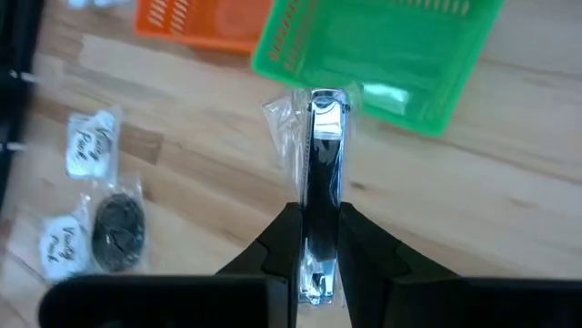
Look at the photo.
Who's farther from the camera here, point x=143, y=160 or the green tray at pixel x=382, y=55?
Point x=143, y=160.

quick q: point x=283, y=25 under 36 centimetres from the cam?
Yes.

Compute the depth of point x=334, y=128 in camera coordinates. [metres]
Roughly 0.095 metres.

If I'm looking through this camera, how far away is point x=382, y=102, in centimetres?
Roughly 25.5 centimetres.

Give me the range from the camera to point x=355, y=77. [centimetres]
Roughly 26.4 centimetres.

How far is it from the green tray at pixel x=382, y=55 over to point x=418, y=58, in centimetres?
Roughly 3.0 centimetres.

